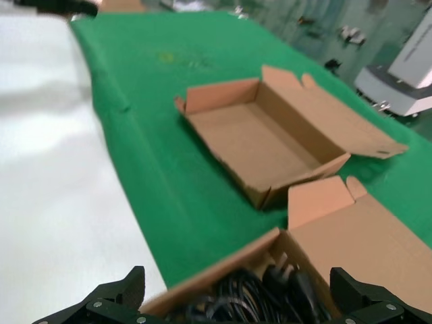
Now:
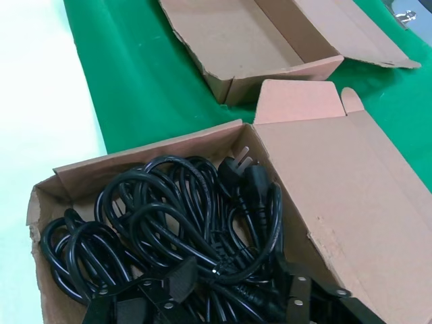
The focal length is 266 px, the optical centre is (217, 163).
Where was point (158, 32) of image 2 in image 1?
[192, 149]
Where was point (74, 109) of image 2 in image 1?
[136, 230]
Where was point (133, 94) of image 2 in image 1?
[183, 209]
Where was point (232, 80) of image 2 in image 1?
[269, 191]
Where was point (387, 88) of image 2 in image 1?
[387, 171]
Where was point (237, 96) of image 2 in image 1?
[270, 200]
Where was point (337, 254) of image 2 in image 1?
out of view
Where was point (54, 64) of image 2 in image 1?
[112, 190]
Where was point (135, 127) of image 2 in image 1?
[191, 241]
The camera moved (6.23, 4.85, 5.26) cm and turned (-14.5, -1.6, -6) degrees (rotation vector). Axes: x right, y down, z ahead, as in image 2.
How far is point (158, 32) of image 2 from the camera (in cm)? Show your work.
Match in image 1: (192, 149)
Lens distortion: small
With the camera's turn undone = (192, 149) rotated by (14.5, 1.6, 6) degrees = (204, 77)
Parallax in x = 204 - 158 = 46 px
Pixels from centre = 204 - 217 = -13 px
Depth = (focal length * move right - pixels from centre * move ahead) / parallax = (266 * 6.23 - (-13) * 5.26) / 46 = (1657.18 - (-68.38)) / 46 = 1725.56 / 46 = 37.5 cm
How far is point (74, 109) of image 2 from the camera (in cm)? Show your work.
Match in image 1: (136, 230)
Lens distortion: small
With the camera's turn undone = (136, 230) rotated by (14.5, 1.6, 6) degrees = (143, 153)
Parallax in x = 143 - 74 = 69 px
Pixels from centre = 143 - 217 = -74 px
Depth = (focal length * move right - pixels from centre * move ahead) / parallax = (266 * 6.23 - (-74) * 5.26) / 69 = (1657.18 - (-389.24)) / 69 = 2046.42 / 69 = 29.7 cm
